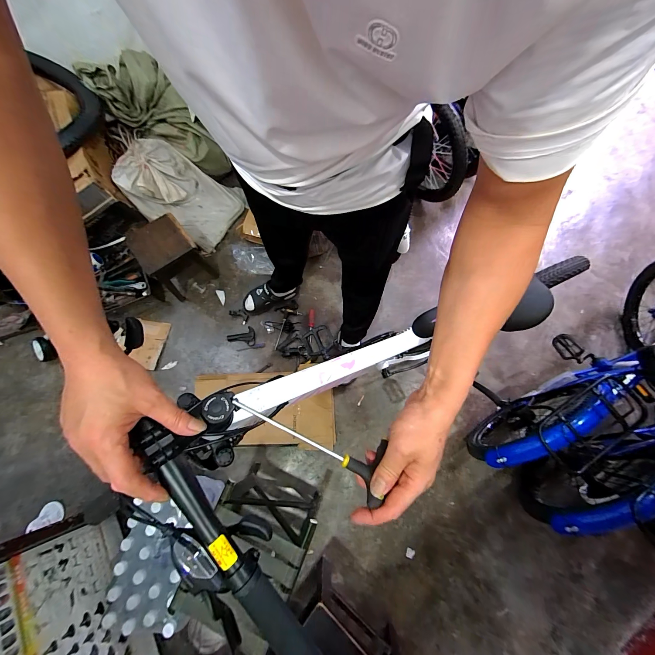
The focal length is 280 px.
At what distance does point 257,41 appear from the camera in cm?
18.4

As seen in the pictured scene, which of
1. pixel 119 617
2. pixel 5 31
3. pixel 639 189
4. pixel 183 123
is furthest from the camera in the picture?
pixel 639 189

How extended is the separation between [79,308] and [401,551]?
1.26 meters

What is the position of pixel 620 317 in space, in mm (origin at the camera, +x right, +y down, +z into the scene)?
(1390, -49, 1317)

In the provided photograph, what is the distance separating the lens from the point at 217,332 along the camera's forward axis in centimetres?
131.4

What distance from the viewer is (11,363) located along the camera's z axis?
124.7cm

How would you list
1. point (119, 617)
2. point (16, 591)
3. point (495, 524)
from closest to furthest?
1. point (16, 591)
2. point (119, 617)
3. point (495, 524)

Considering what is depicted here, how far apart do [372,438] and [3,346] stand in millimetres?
1727

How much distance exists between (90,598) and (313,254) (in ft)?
4.72

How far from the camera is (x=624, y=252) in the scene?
144.8cm

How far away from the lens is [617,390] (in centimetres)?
81.9

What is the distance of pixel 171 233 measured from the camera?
1.12 m

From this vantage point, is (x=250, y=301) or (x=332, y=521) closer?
(x=332, y=521)

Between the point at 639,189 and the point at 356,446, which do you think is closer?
the point at 356,446

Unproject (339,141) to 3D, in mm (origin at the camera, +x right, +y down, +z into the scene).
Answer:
(12, -188, 280)

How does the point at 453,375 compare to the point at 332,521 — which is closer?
the point at 453,375

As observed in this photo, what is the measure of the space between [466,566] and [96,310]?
4.436 feet

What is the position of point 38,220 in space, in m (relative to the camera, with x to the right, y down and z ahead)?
(-0.231, -0.086, 0.221)

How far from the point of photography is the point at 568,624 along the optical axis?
3.170ft

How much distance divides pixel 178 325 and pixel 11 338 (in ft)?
2.40

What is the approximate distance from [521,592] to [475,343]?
127.7cm

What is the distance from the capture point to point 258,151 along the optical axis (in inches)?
11.95

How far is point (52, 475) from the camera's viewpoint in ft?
3.64
